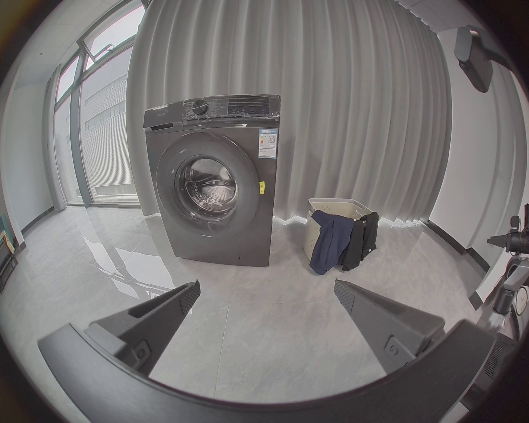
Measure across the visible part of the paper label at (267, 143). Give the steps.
True span ≈ 11.1 cm
Edges: (267, 158), (268, 128)
Apparent span = sqrt((268 - 267)^2 + (158 - 128)^2) = 30 px
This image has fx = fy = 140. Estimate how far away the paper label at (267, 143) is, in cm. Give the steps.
Depth = focal length * true span / apparent span = 140 * 11.1 / 30 = 51.8 cm
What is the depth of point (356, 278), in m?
0.723
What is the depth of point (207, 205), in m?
0.668
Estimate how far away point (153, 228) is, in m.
1.081
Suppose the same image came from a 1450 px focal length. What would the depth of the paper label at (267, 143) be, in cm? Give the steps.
Depth = focal length * true span / apparent span = 1450 * 11.1 / 30 = 536.5 cm
